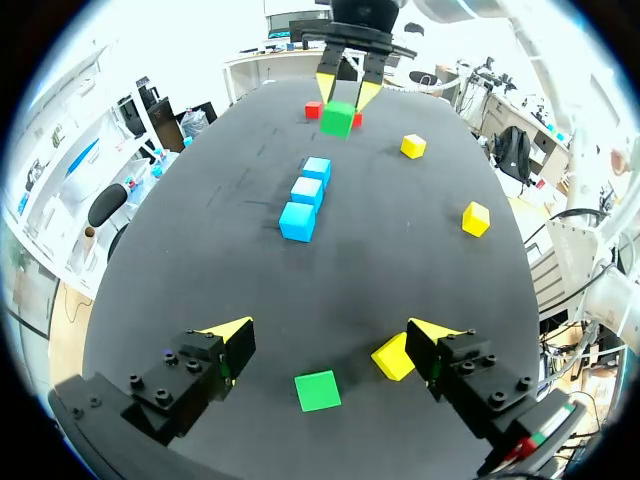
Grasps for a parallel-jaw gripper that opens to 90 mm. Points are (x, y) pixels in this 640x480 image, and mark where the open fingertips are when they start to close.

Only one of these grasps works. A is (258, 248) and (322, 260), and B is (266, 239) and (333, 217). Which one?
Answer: B

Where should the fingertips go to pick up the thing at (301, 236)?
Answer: [[277, 223], [322, 230]]

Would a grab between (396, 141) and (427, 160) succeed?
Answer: Yes

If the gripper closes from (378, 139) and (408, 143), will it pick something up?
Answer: No

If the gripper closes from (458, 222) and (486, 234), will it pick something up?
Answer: Yes

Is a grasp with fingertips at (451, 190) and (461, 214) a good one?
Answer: No

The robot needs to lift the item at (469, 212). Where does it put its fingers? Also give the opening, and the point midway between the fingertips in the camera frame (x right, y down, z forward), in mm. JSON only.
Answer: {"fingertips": [[457, 215], [486, 230]], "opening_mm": 52, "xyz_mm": [199, -30, 242]}

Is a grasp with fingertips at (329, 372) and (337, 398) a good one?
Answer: No

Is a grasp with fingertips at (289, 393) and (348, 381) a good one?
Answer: Yes

